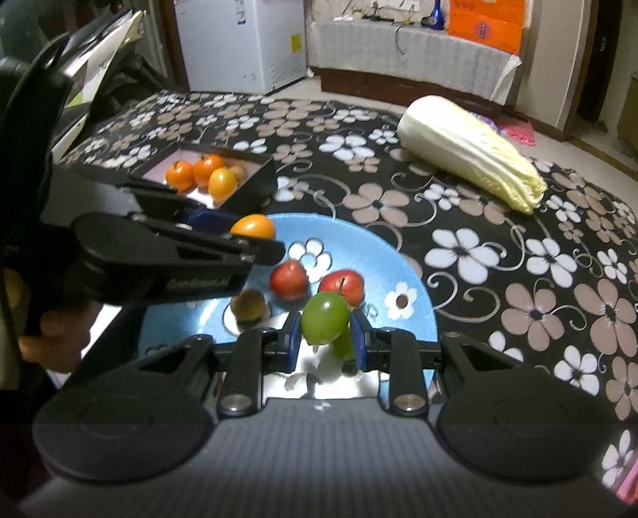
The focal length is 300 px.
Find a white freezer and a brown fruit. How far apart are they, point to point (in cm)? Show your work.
White freezer: pixel (243, 43), depth ≈ 154.7 cm
Brown fruit: pixel (247, 305), depth ≈ 20.5 cm
Offset across the image ≈ 143.1 cm
Depth offset = 154.7 - 20.5 = 134.2 cm
Straight-line distance = √(offset across the image² + depth offset²) = √(143.1² + 134.2²) = 196.2 cm
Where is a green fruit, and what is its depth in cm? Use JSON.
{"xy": [325, 322], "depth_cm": 13.8}
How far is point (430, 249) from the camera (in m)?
0.270
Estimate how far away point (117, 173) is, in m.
0.163
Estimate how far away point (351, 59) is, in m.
1.555
